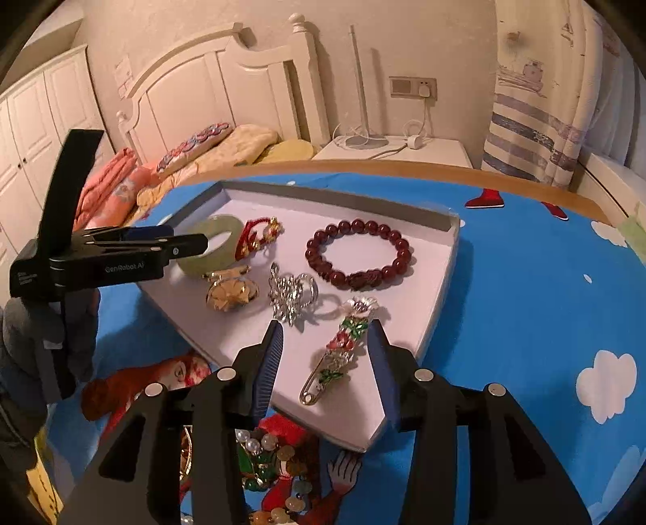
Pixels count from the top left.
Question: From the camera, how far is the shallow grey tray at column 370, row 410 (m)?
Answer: About 0.115 meters.

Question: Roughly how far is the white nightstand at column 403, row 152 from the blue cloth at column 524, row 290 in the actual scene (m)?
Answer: About 0.696 meters.

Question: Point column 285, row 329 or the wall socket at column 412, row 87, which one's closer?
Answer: Point column 285, row 329.

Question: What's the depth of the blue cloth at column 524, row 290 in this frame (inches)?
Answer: About 5.7 inches.

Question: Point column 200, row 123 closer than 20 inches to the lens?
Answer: No.

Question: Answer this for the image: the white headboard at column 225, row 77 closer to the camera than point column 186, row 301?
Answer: No.

